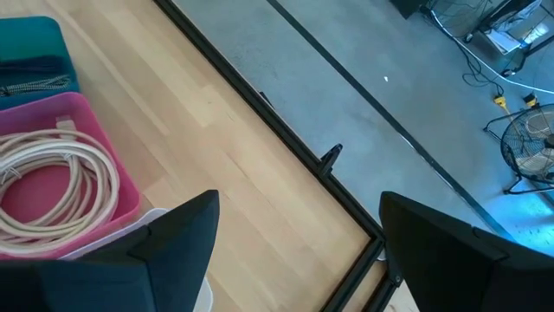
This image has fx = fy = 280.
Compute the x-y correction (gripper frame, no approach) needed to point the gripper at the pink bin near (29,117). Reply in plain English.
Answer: Aligning the claw with the pink bin near (29,117) in the gripper frame takes 327 mm to the left and 26 mm down.
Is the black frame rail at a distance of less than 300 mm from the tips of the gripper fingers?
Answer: No
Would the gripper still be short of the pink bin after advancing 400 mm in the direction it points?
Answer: No
